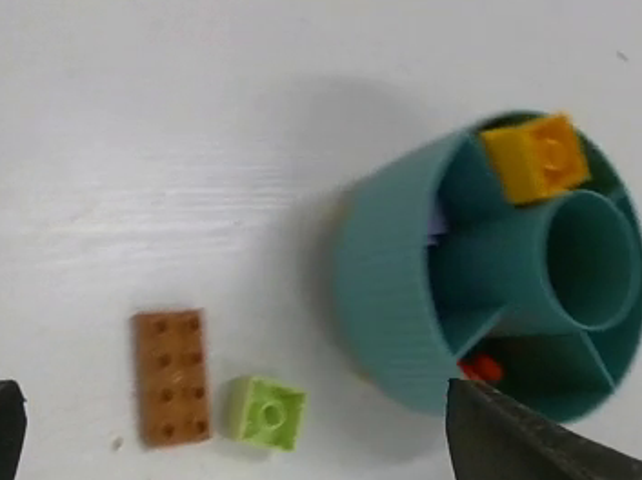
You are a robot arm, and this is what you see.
- To set a cup down as far from the teal bowl at 537,288 as possible, which side of the image should it go on, left or right?
= left
- If this photo were printed mirror-reversed across a two-page spread, which page would the teal bowl at 537,288 be on, left or right?
= left
